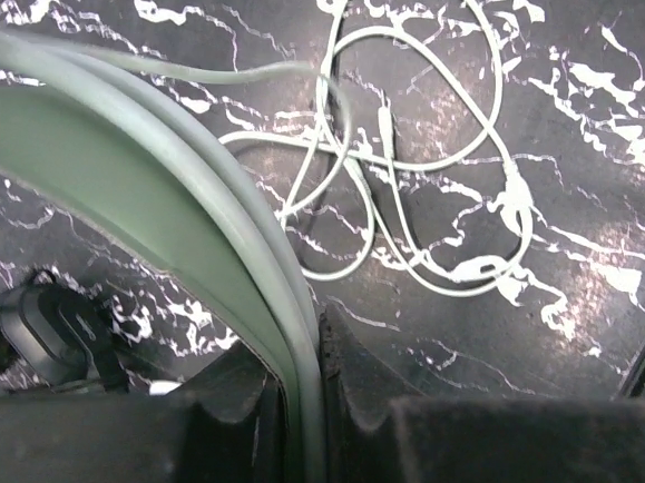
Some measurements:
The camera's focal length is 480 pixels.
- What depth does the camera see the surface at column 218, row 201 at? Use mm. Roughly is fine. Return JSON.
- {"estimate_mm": 87}
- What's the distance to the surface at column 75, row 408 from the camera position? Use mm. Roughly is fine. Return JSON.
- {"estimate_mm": 33}
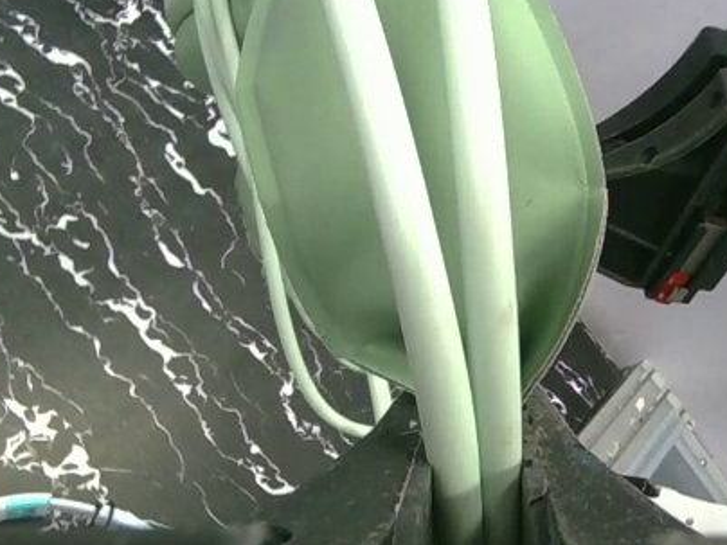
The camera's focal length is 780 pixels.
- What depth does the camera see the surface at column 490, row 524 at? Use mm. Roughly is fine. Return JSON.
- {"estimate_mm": 104}
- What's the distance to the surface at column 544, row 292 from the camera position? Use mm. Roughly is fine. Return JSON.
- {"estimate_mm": 117}
